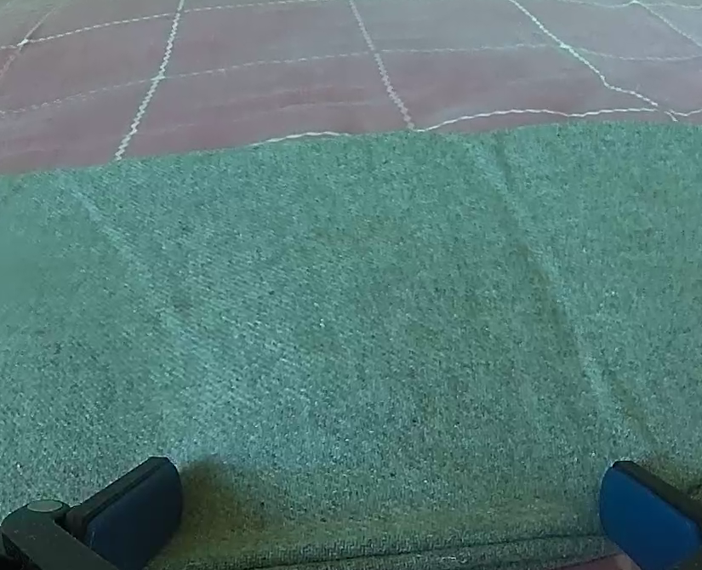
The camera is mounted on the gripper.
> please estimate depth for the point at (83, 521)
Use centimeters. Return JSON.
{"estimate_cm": 9.5}
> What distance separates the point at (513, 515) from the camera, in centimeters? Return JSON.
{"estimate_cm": 12.6}
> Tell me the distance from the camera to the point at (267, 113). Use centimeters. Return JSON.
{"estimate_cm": 34.5}
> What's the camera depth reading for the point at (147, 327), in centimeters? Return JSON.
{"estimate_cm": 17.9}
